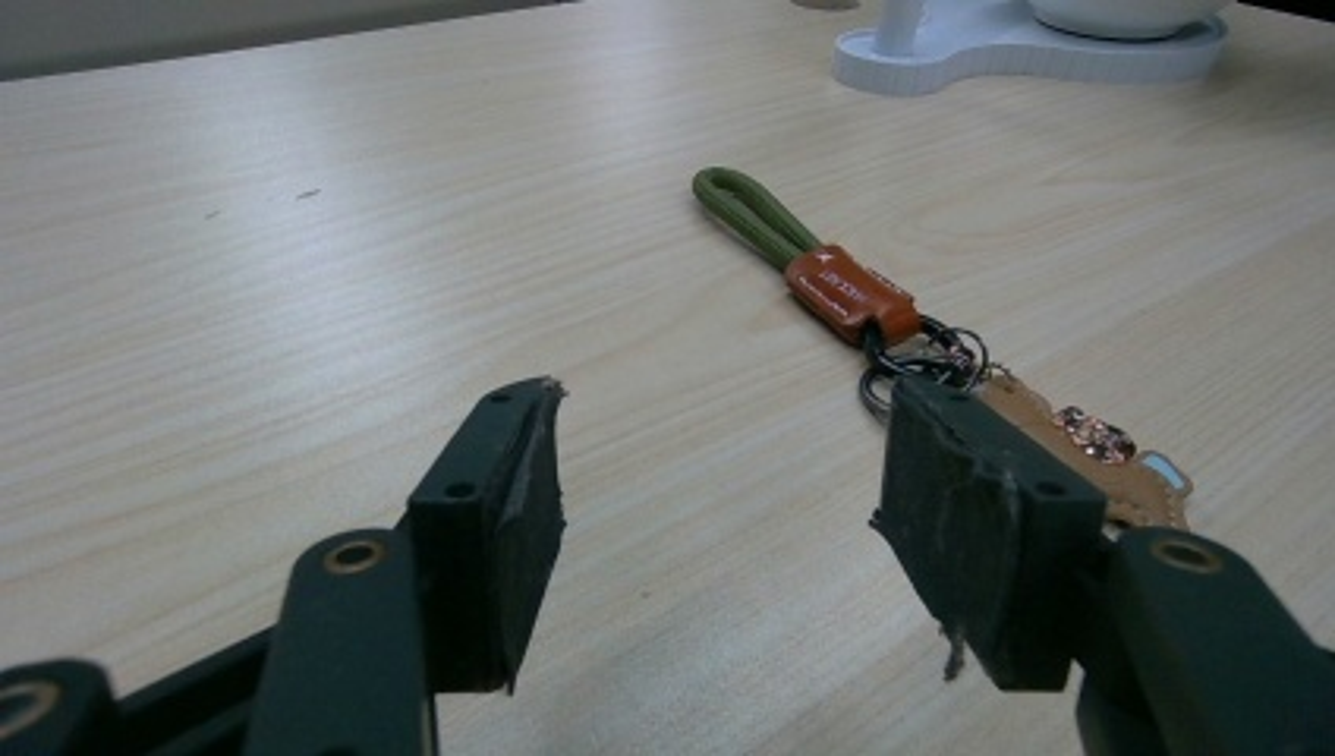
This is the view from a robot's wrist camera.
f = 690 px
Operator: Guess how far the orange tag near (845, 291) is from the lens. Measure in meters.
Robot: 0.193 m.
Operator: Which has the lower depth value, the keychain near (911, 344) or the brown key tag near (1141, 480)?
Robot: The brown key tag.
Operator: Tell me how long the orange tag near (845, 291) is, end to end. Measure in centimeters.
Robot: 4.1 cm.
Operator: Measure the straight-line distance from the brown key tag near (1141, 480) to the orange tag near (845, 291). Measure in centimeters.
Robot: 8.4 cm.
